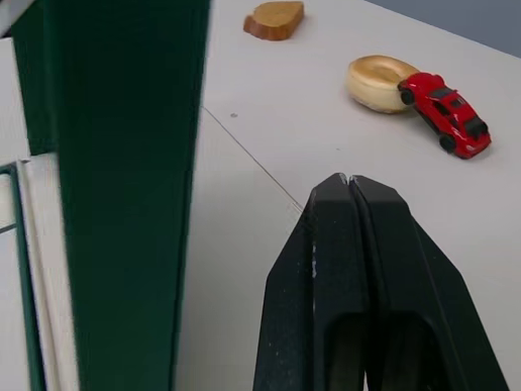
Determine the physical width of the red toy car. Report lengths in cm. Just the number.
3.5
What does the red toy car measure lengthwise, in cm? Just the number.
9.0
